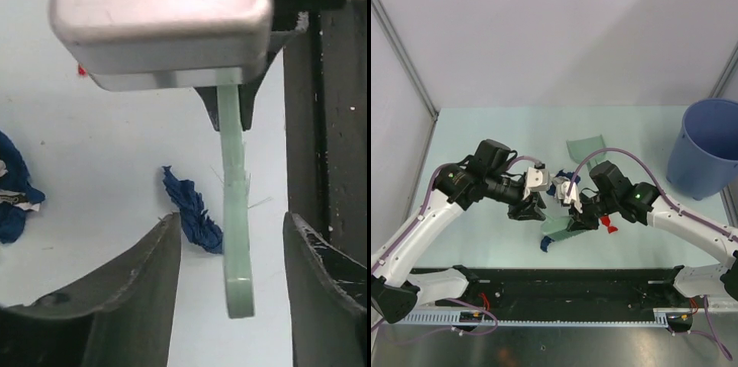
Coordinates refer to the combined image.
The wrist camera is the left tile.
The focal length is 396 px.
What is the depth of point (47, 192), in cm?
38.8
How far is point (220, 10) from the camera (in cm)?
7.3
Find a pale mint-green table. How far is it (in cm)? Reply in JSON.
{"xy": [93, 151], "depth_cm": 39.7}
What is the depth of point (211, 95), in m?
0.21
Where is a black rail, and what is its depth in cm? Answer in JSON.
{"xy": [355, 120], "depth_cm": 41.9}
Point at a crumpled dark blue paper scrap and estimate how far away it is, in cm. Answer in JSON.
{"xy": [194, 213], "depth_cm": 37.9}
